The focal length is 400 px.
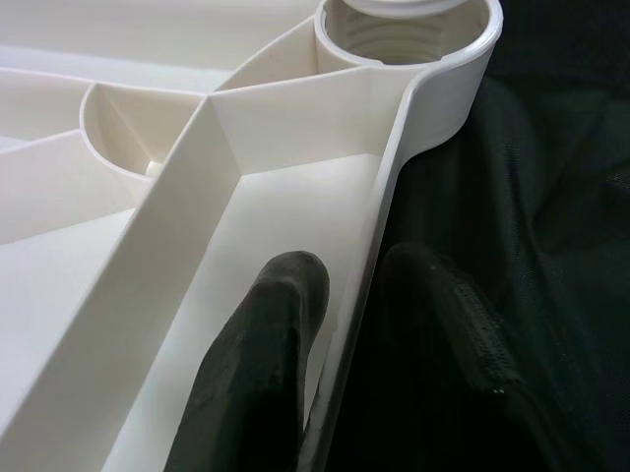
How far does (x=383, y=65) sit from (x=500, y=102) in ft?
0.189

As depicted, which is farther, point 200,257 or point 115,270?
point 200,257

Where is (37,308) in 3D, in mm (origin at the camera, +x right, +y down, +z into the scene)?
(-100, 25, 139)

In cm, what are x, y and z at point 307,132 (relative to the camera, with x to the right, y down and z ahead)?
(-0.4, -3.8, 14.1)

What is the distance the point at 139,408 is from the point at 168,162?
0.073m

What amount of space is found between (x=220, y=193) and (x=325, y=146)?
0.139 ft

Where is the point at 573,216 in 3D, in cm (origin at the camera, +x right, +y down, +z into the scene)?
(7.6, -0.6, 11.8)

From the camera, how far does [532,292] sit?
10.6cm

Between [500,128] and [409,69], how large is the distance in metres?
0.047

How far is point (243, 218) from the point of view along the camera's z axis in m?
0.148

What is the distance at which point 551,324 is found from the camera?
0.101 m

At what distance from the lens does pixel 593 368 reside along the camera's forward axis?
9.5cm

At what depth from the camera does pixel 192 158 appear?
12.8cm

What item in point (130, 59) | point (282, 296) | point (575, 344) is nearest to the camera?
point (282, 296)

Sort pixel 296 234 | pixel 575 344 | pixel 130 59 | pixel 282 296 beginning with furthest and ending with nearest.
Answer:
pixel 130 59, pixel 296 234, pixel 575 344, pixel 282 296

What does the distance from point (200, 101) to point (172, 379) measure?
0.089 metres

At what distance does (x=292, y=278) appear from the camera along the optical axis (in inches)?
2.91

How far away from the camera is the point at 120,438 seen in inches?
4.39

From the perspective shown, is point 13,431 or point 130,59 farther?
point 130,59

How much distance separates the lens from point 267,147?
0.148 metres

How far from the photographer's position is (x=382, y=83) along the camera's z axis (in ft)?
0.393

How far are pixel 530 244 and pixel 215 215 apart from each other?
105mm

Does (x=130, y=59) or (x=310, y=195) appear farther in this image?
(x=130, y=59)
